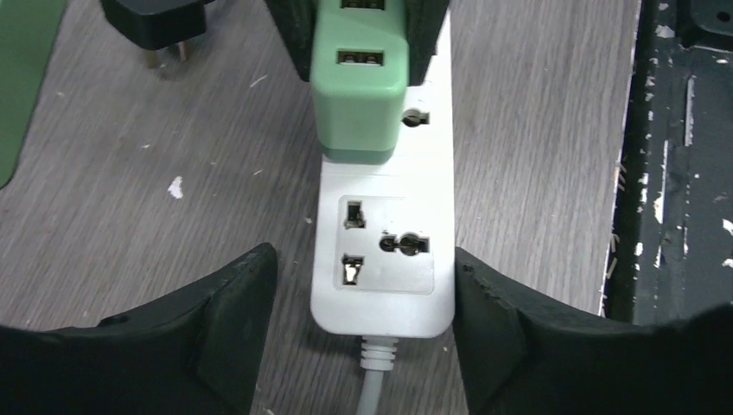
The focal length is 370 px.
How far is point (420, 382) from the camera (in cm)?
14.5
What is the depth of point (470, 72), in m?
0.184
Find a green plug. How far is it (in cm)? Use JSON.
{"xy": [360, 65], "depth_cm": 9.7}
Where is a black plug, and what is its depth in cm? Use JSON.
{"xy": [159, 23], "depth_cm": 15.2}
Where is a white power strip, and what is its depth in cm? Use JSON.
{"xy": [383, 294], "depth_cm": 12.2}
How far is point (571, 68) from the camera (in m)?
0.184
